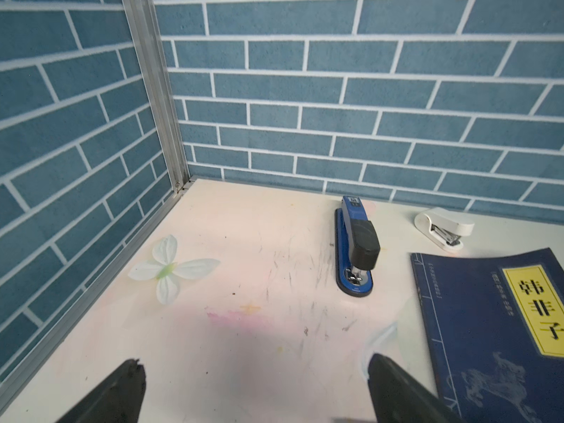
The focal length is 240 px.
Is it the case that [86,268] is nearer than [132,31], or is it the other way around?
[86,268]

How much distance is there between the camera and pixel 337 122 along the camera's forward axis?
41.3cm

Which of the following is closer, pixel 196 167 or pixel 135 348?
pixel 135 348

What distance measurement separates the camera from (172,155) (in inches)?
18.36

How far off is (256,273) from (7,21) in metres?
0.344

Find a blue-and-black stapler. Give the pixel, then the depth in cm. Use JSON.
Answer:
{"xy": [357, 248], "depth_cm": 26.4}

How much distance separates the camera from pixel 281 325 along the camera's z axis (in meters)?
0.250

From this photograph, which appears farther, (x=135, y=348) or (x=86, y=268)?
(x=86, y=268)

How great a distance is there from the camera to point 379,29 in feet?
1.117

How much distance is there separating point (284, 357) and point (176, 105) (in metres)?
0.439

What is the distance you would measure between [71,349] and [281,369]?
216 millimetres

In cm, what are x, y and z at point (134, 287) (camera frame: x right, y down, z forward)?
(-18.4, 8.9, 27.2)

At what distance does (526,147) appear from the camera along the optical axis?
0.389 m

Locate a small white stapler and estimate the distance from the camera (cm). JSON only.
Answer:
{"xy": [445, 227], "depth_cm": 34.3}

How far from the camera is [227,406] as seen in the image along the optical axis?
0.191 metres

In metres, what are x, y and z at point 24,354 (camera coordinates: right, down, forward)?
(-0.309, 0.159, 0.241)

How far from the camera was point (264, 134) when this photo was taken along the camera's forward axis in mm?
445

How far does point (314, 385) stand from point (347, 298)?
99mm

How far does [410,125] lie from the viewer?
397mm
